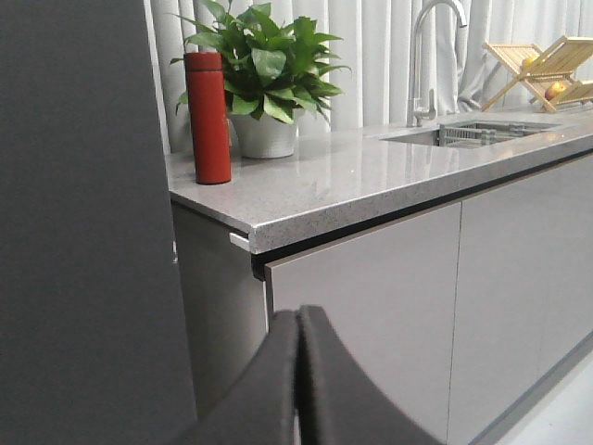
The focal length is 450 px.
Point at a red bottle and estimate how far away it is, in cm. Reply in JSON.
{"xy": [205, 81], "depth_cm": 76.7}
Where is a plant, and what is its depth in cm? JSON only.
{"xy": [274, 65], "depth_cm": 91.2}
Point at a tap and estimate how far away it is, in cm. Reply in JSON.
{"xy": [414, 111], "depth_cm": 152.5}
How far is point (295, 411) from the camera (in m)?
0.080
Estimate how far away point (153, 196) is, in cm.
48.1
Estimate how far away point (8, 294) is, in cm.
41.2
